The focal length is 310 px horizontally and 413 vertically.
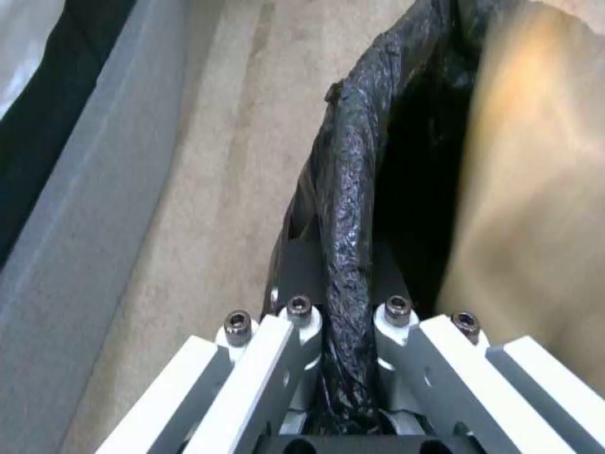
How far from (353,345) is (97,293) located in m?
0.517

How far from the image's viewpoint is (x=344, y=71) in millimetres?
732

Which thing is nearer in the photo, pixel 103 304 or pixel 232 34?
pixel 103 304

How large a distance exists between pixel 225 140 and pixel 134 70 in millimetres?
195

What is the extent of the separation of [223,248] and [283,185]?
0.146 metres

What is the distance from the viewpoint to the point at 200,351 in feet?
0.273

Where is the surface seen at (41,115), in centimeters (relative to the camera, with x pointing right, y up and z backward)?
(-33.5, 10.9, -38.7)

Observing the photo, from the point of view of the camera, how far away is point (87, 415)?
1.516 feet

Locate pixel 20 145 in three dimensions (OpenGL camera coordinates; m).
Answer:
(-0.336, 0.075, -0.360)

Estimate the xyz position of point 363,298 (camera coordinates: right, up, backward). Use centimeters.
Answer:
(1.8, -1.6, -9.7)

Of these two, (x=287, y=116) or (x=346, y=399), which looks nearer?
(x=346, y=399)

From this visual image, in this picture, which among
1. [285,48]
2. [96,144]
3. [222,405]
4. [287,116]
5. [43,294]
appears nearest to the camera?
[222,405]

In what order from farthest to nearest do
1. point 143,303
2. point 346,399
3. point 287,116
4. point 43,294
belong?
point 287,116 → point 143,303 → point 43,294 → point 346,399

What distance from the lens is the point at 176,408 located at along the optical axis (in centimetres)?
7.0

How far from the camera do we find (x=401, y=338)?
0.089m

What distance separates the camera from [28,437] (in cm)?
39.2

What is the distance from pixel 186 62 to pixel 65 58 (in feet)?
1.384

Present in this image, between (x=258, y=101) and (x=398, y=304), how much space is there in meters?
0.684

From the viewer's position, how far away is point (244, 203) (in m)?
0.597

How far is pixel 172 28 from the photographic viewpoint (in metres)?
0.737

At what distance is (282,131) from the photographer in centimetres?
66.8

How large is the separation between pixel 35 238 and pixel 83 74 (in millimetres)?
202

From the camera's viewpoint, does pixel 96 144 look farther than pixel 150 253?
No
